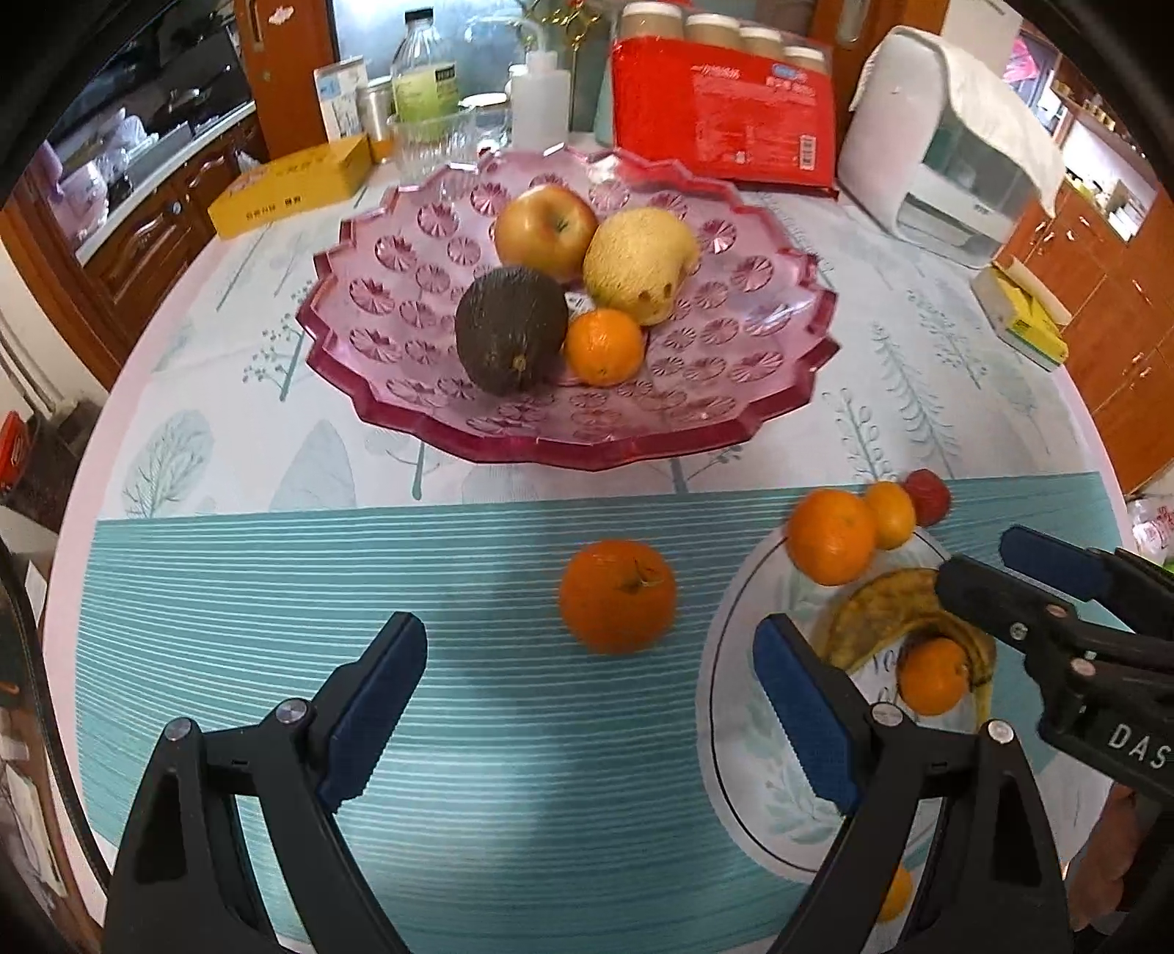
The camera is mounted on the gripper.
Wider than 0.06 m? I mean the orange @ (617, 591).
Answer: Nope
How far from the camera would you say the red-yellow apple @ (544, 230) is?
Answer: 0.224 m
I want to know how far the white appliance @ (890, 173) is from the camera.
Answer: 0.330 m
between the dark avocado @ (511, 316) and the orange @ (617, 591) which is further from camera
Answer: The dark avocado
